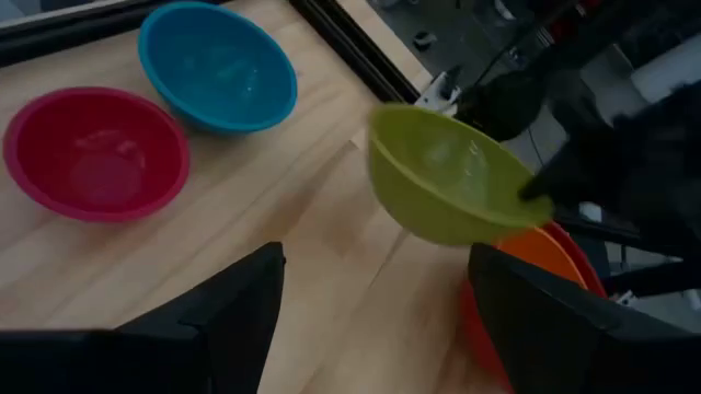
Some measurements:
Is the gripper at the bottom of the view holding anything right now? No, its two dark fingers are open with nothing gripped between them.
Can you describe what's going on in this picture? Several colorful bowls are on or above a light wooden tabletop, seen from between the dark fingers of a gripper. A blurry dark shape, possibly another robot arm's gripper, seems to be holding one of the bowls up on the right. The area beyond the table is dim and cluttered.
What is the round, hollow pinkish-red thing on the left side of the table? A bowl
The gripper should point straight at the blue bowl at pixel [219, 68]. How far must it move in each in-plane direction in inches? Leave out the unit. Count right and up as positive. [-6.2, 2.3]
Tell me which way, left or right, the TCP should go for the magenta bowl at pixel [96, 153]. left
